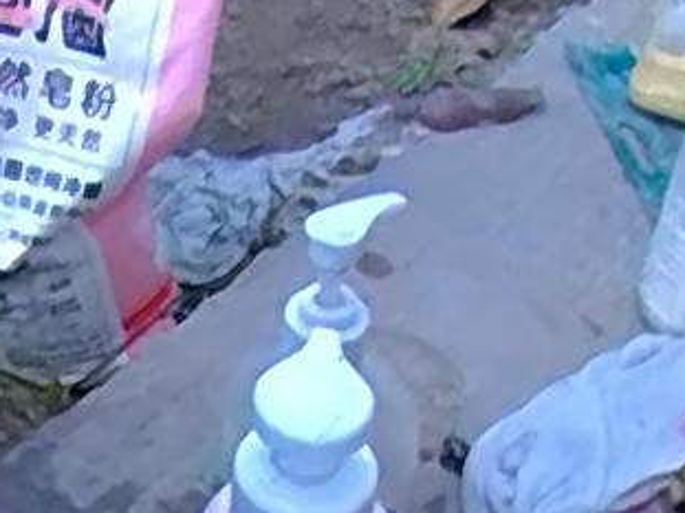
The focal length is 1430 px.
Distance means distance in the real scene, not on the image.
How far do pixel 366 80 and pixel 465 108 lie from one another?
17.1 cm

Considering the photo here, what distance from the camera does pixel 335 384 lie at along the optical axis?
42.3cm

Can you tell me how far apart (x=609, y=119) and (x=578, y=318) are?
204 mm

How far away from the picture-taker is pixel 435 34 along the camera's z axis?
1044 millimetres

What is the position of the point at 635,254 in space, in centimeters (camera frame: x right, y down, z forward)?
(14.8, -0.1, 74.7)

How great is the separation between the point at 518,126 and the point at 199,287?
0.21 metres

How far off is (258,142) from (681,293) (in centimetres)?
36.9

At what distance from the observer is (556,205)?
2.627ft

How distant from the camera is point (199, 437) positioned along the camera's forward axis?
24.20 inches

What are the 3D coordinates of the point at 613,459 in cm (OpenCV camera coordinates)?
(10.5, 7.9, 56.9)

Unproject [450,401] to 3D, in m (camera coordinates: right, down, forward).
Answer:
(0.048, 0.066, 0.653)

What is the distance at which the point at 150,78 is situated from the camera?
639 mm

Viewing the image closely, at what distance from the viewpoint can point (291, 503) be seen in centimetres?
42.9

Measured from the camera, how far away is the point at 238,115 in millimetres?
973

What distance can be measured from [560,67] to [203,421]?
413mm

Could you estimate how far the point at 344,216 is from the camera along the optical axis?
47.7 centimetres

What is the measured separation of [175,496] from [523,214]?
0.30m

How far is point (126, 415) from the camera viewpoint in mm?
630
